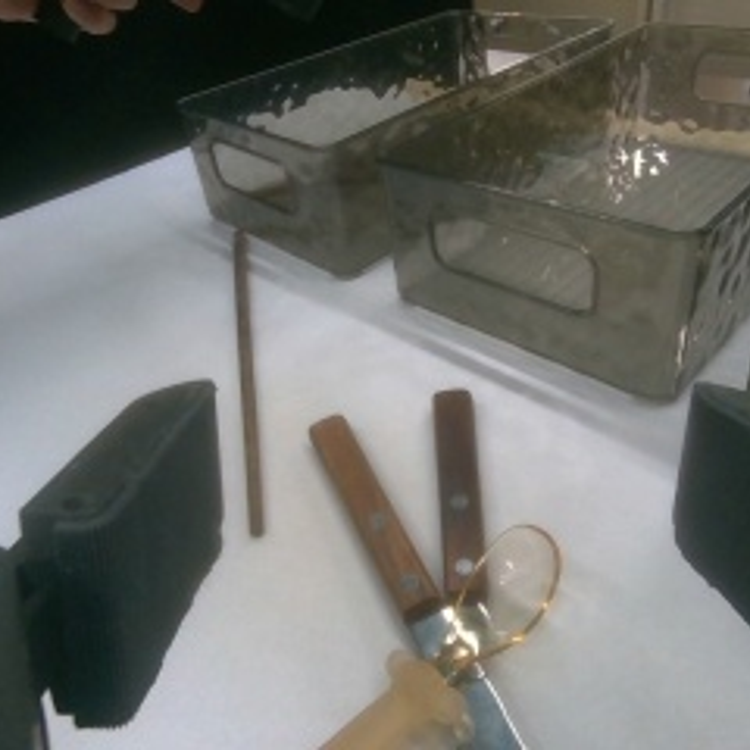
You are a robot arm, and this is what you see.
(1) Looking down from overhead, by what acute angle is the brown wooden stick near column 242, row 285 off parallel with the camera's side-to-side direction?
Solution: 80°
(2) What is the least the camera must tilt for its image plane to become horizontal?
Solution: 52°
